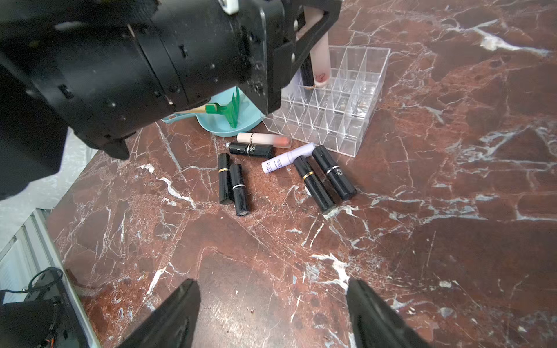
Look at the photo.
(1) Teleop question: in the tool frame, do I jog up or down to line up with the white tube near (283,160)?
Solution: Go down.
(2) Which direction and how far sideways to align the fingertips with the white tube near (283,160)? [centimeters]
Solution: Maybe 1.4 centimeters to the right.
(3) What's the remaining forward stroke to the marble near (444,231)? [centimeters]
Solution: About 9.5 centimeters.
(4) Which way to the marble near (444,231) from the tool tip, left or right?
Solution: Should be right.
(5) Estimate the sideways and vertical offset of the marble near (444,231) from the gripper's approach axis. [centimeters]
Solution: The gripper should go 17.6 centimeters to the right and 5.0 centimeters down.
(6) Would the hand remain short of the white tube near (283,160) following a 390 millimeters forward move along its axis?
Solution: No
